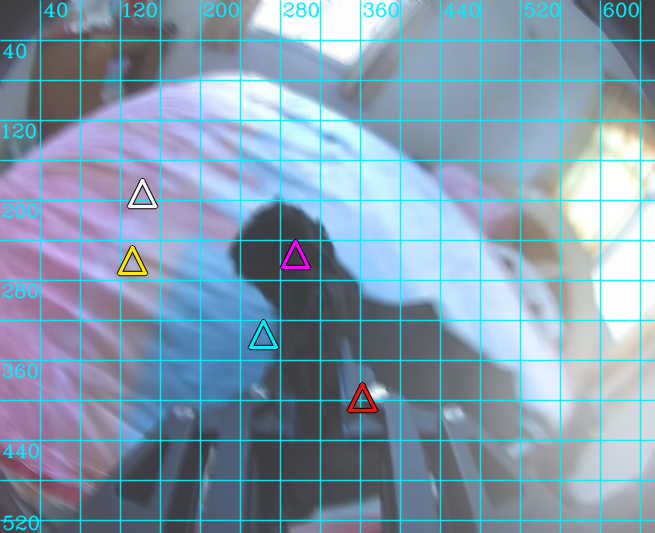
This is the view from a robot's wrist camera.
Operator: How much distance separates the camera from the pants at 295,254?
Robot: Around 11.0 centimeters.
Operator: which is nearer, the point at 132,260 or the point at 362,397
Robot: I'd say the point at 362,397.
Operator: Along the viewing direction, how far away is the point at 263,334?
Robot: Maybe 20.3 centimeters.
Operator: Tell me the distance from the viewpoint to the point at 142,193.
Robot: It's about 19.4 centimeters away.
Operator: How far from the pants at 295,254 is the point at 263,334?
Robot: They're about 11.5 centimeters apart.
